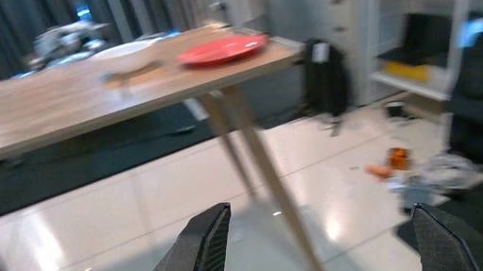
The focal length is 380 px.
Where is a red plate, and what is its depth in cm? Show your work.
Position in the image: (221, 48)
Edges: (180, 62), (268, 38)
Span in pixels = √((268 - 180)² + (62 - 38)²) = 91 px
Physical span ≈ 19.5 cm
Distance = focal length · physical span / span in pixels = 380 · 19.5 / 91 = 81.4 cm
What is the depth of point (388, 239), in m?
1.169
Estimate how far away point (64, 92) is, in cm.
82.0
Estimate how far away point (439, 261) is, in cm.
8.9
